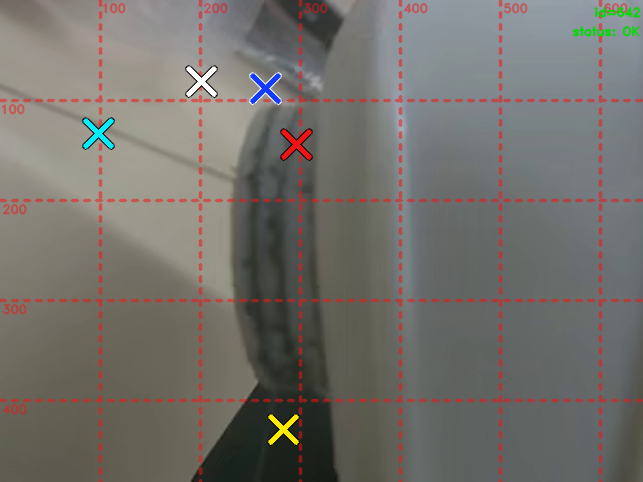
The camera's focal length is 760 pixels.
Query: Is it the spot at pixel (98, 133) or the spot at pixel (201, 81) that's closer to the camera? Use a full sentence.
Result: Looking at the spot at pixel (98, 133) and the spot at pixel (201, 81), the camera sits closer to the spot at pixel (98, 133).
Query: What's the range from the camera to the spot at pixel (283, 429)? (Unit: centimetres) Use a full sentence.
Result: Relative to the camera, the spot at pixel (283, 429) sits at a depth of 7.0 cm.
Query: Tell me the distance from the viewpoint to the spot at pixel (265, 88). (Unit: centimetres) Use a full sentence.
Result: The camera depth at the spot at pixel (265, 88) is 32.3 cm.
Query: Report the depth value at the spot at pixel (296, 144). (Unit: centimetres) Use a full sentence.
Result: The depth of the spot at pixel (296, 144) is 6.1 cm.
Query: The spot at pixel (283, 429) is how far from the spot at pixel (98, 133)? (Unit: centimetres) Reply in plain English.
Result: Straight-line distance, the spot at pixel (98, 133) to the spot at pixel (283, 429): 17.6 cm.
